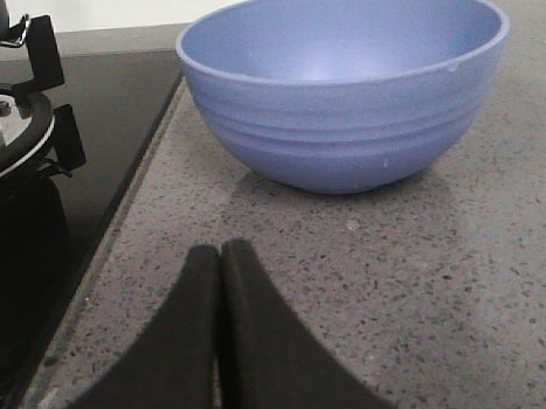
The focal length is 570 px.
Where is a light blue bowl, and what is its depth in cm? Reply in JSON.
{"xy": [337, 89], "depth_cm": 20.6}
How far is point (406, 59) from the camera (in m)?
0.320
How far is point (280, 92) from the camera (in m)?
0.214
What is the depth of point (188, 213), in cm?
27.5
